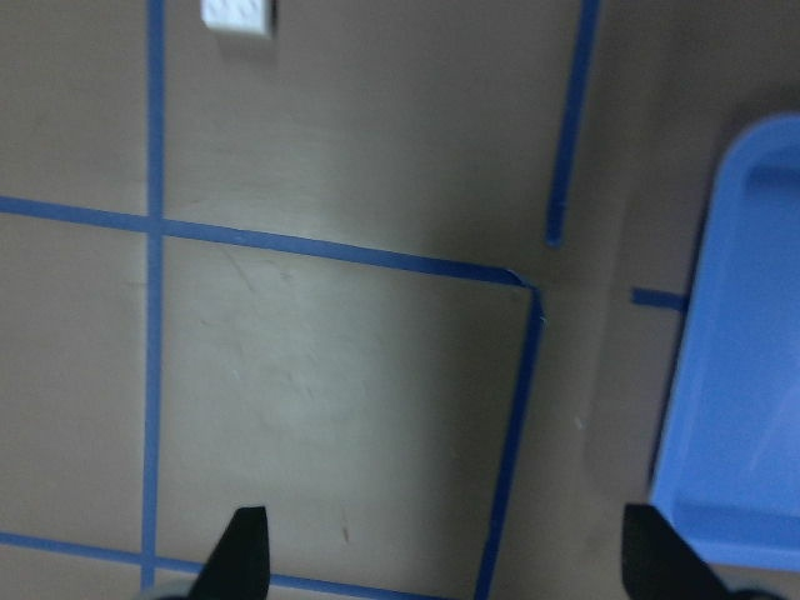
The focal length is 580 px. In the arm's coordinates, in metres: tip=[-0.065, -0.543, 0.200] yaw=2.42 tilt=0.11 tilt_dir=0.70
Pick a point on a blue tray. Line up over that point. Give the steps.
Blue tray: at (726, 486)
Spot straight below the gripper: (429, 318)
Gap right in the picture: about 0.201 m
Gap up in the picture: about -0.122 m
Picture right, in the arm's axes = (cos(yaw), sin(yaw)) = (cos(2.42), sin(2.42)) = (-0.751, 0.661)
Picture up, in the arm's axes = (-sin(yaw), cos(yaw)) = (-0.661, -0.751)
Move = gap right * picture right + gap up * picture up = 0.201 * (-0.751, 0.661) + (-0.122) * (-0.661, -0.751) = (-0.070, 0.224) m
Goal = tip + move = (-0.065, -0.543) + (-0.070, 0.224) = (-0.135, -0.319) m
Distance to move = sqrt((-0.070)^2 + 0.224^2) = 0.235 m
Lined up to begin with (within 0.02 m)? 0.235 >= 0.02, so no
